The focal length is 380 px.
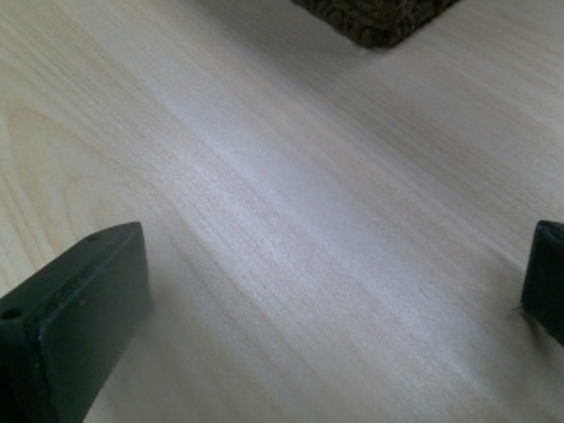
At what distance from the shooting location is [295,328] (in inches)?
4.62

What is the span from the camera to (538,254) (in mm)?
84

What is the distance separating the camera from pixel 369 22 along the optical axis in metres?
0.16

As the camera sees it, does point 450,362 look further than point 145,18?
No

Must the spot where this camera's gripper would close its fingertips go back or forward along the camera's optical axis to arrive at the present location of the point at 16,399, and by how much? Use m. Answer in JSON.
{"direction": "back", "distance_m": 0.053}

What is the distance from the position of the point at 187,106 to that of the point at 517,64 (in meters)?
0.14

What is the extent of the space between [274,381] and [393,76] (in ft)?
0.41

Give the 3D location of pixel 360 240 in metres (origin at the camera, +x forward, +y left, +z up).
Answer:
(0.128, -0.026, -0.010)

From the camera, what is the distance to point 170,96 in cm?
16.8

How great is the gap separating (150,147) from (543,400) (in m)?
0.16

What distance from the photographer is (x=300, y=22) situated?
0.594 feet

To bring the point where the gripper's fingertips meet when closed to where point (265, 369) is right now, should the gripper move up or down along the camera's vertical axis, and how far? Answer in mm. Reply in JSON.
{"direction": "down", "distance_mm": 40}

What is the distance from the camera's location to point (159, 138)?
0.16 metres

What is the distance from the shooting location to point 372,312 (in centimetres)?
11.7

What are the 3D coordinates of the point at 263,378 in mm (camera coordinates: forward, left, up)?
(112, 5, -49)

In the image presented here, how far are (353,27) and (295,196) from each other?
0.09 metres

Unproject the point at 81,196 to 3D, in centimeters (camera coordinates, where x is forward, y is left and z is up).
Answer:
(14.9, 7.6, 0.6)

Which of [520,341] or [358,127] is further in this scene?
[358,127]

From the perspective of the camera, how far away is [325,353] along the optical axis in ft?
0.37

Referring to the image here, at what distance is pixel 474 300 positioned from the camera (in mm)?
115

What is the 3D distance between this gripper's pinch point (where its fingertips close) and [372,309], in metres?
0.03

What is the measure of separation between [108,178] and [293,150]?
72mm

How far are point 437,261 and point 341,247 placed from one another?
32 mm

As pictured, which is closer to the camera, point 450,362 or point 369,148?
point 450,362

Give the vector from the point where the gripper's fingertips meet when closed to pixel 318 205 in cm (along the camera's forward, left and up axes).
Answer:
(2.4, 0.2, 0.9)

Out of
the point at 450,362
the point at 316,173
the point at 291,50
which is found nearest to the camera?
the point at 450,362

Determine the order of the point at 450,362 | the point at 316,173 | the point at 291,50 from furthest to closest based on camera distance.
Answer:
the point at 291,50 → the point at 316,173 → the point at 450,362
